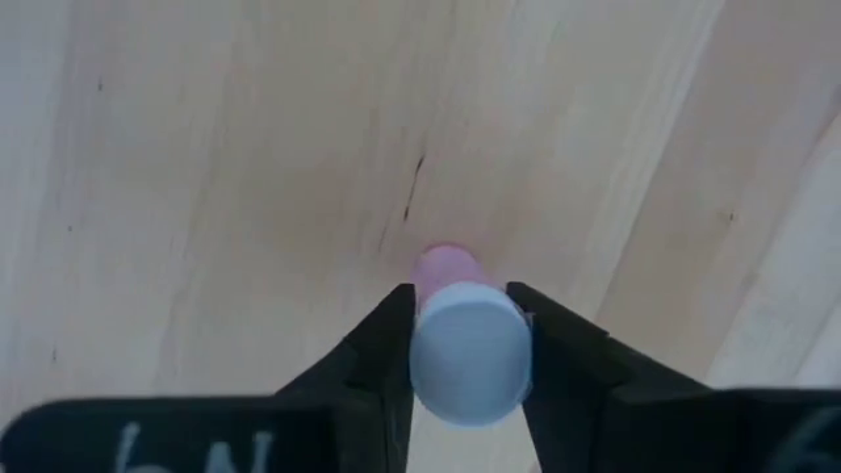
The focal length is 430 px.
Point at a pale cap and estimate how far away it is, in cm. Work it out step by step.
Position in the image: (469, 355)
Edges: (471, 281), (471, 426)
Span in the image = 426 - 281 = 145 px
Actual span: about 2.8 cm
Depth = focal length * actual span / span in the image = 430 * 2.8 / 145 = 8.3 cm
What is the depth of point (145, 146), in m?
0.134
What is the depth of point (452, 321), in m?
0.080
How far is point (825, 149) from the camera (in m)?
0.139
